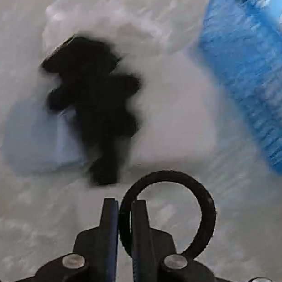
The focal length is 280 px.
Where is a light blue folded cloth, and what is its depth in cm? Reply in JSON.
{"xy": [32, 142], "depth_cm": 27.5}
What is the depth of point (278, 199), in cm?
27.1
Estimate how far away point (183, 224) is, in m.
0.252
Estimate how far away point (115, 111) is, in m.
0.254
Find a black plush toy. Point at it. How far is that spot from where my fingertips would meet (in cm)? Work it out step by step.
Where the fingertips would meet: pixel (121, 206), depth ≈ 13.1 cm
Black plush toy: pixel (96, 106), depth ≈ 25.0 cm
Ahead = object depth − fingertip depth = 25.0 − 13.1 = 11.9 cm
Right of the fingertips ≈ -2.3 cm
Down from the fingertips ≈ -5.9 cm
Total distance = √(ahead² + right² + down²) = √(11.9² + (-2.3)² + (-5.9)²) = 13.5 cm
